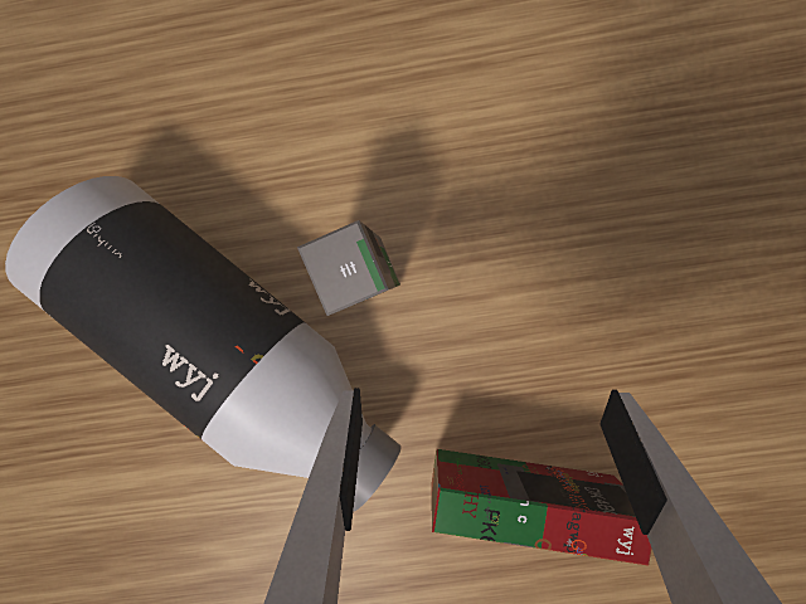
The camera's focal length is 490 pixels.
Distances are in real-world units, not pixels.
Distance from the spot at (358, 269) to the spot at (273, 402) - 5.4 cm
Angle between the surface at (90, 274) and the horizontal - 5 deg
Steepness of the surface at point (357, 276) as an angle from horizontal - 0 deg
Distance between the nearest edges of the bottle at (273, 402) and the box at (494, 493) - 1.7 cm
